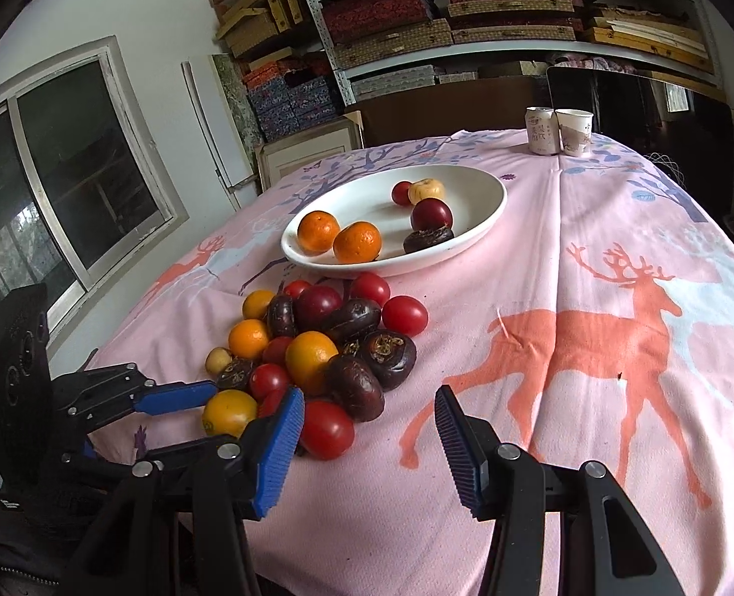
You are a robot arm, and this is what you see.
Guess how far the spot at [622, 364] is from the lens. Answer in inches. 5.3
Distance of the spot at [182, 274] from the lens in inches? 18.0
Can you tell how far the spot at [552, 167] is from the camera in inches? 15.8
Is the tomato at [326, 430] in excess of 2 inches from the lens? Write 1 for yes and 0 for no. 1
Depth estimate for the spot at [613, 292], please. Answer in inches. 7.1
